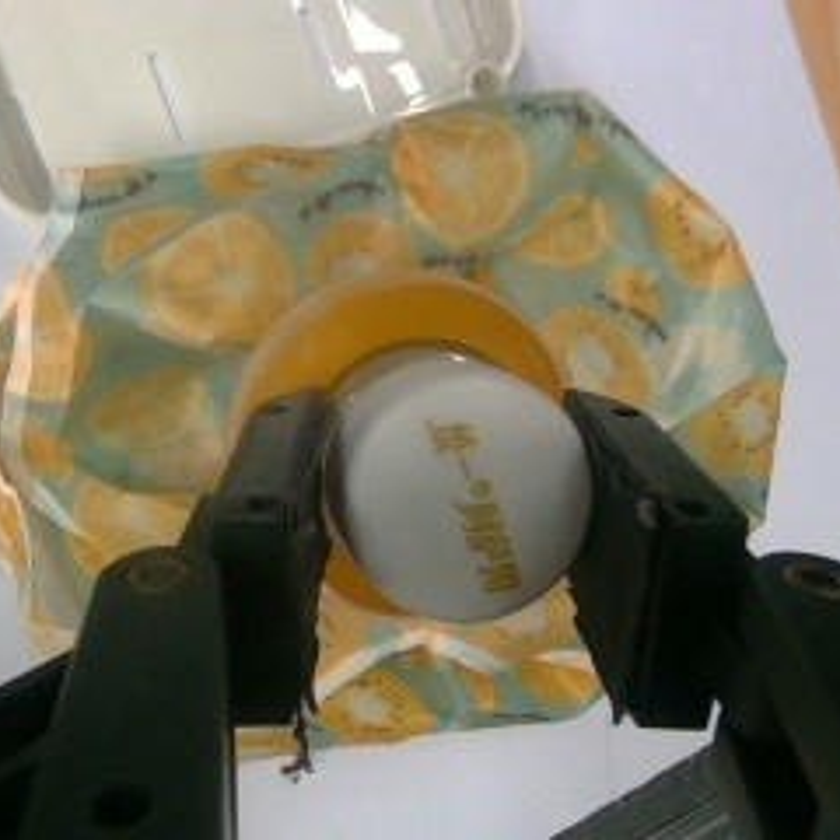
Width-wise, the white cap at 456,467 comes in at 31 mm.
